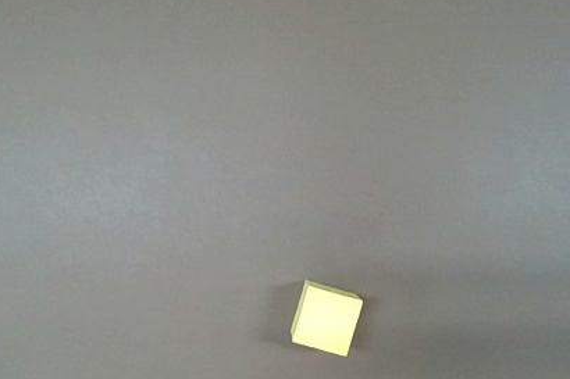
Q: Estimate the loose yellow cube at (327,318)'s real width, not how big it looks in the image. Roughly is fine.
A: Approximately 7 centimetres
